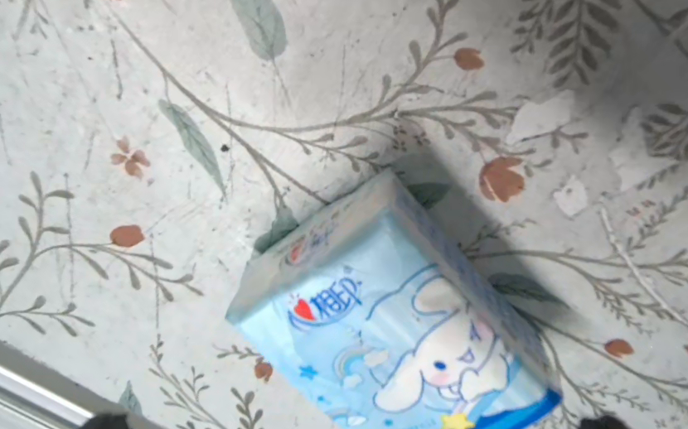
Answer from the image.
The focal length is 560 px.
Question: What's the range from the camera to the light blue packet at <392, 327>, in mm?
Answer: roughly 137mm

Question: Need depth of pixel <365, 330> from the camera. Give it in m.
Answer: roughly 0.138m

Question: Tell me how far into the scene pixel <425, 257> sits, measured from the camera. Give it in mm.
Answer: roughly 131mm

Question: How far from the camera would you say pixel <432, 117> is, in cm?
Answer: roughly 13.7cm

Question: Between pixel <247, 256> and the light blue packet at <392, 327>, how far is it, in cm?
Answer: roughly 5.3cm

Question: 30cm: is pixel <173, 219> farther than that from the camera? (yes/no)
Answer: no

